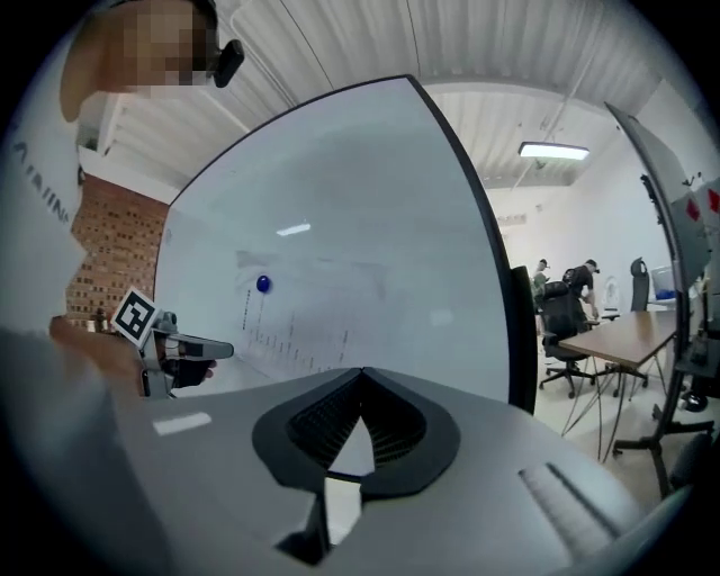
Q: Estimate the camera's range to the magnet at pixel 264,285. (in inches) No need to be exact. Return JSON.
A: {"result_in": 11}
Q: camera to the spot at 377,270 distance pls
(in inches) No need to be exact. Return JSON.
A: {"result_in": 9}
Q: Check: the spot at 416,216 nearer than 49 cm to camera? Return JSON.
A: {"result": true}
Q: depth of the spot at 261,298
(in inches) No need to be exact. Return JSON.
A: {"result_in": 11}
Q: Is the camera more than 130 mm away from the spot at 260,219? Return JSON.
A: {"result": true}
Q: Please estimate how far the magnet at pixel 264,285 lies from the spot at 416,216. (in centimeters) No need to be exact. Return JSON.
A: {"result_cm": 27}
